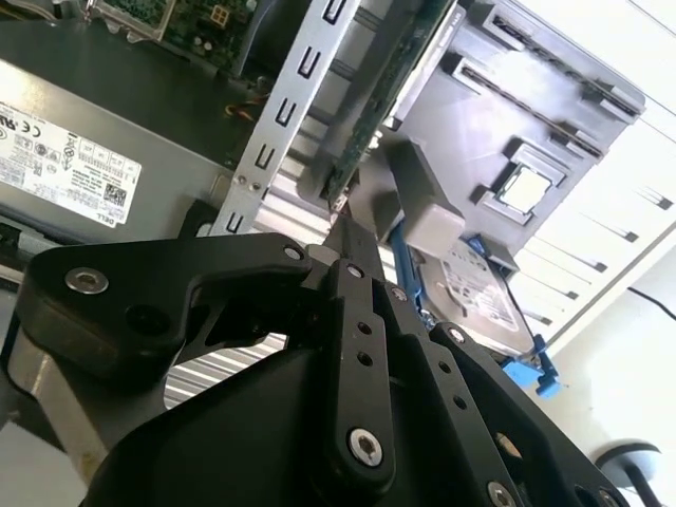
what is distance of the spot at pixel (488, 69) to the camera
around 31.4 cm
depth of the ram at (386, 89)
around 27.9 cm
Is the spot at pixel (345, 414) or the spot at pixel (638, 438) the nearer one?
the spot at pixel (345, 414)
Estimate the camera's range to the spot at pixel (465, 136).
around 34.2 cm
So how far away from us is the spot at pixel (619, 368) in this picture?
around 147.5 cm
